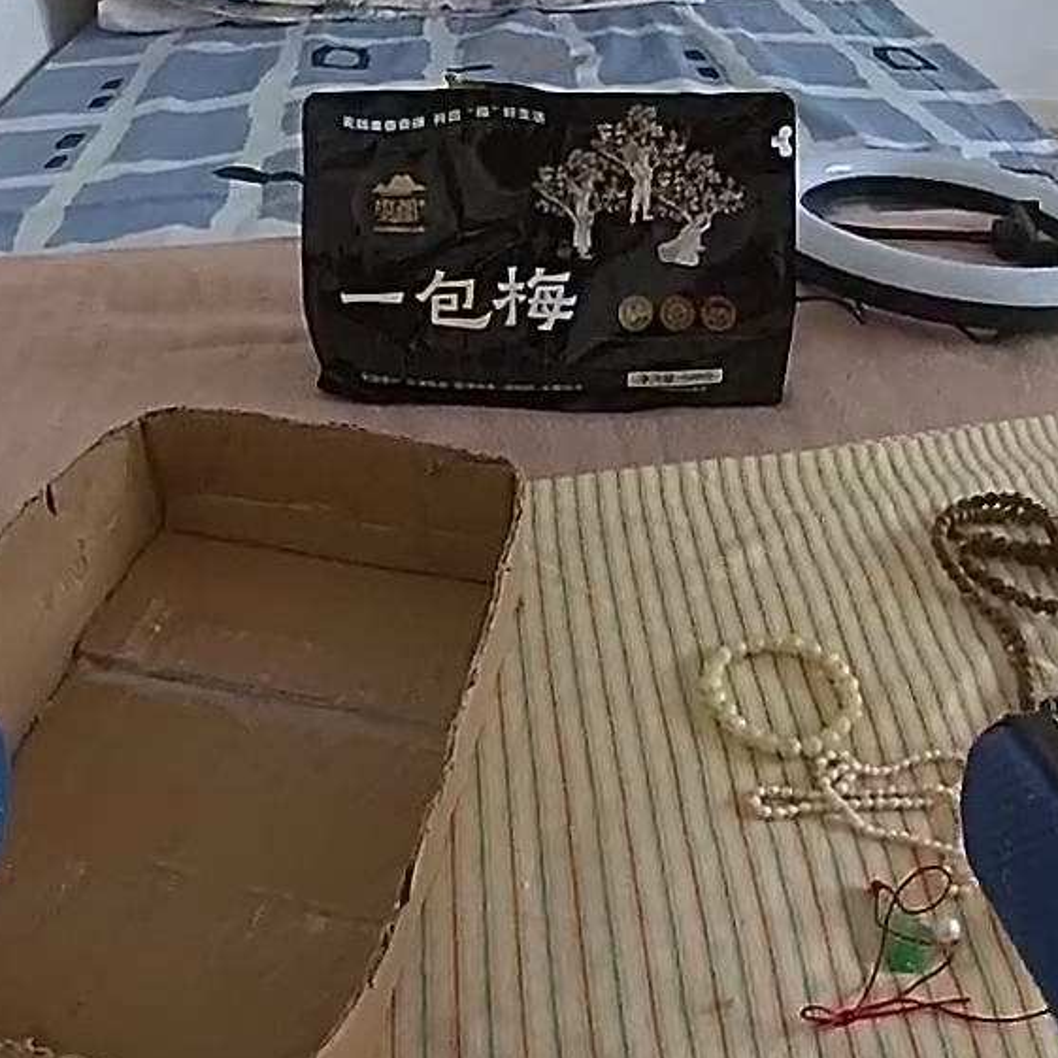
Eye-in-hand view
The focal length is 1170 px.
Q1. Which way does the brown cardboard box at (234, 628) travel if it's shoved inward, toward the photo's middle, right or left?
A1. Right

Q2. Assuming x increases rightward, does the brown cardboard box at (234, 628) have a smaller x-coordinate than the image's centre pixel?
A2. Yes

